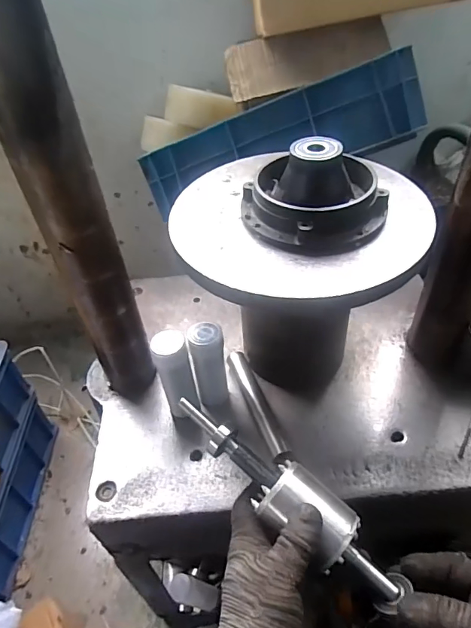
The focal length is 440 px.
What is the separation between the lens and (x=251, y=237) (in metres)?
0.436

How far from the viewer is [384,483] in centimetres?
45.9

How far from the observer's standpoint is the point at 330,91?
2.076 ft

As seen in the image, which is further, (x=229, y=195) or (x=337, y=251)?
(x=229, y=195)

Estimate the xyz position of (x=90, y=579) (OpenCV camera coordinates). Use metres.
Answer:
(-0.262, 0.480, 0.800)

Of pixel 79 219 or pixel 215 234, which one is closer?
pixel 79 219

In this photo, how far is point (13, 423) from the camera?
849 millimetres

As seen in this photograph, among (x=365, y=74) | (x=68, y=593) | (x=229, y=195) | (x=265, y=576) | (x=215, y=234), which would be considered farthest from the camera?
(x=68, y=593)

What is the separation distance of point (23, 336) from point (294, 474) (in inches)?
44.31

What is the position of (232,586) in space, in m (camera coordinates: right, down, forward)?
(-0.002, 0.196, 0.318)

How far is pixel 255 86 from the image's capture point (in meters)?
0.659

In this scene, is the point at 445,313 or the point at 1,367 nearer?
the point at 445,313

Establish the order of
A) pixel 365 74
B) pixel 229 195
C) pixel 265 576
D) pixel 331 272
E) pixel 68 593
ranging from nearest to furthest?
pixel 265 576
pixel 331 272
pixel 229 195
pixel 365 74
pixel 68 593

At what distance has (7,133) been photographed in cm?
33.9

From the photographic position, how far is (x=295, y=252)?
408mm

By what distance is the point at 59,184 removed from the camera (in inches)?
14.33

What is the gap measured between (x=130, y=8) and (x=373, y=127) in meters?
0.529

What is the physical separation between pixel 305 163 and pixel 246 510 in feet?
1.032

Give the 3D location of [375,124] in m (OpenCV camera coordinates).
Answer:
(0.204, -0.276, 0.644)

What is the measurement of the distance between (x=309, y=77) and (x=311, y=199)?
33.0cm

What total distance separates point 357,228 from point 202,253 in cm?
14.7

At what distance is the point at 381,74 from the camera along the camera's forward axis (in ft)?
2.016

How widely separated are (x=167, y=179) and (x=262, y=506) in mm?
525
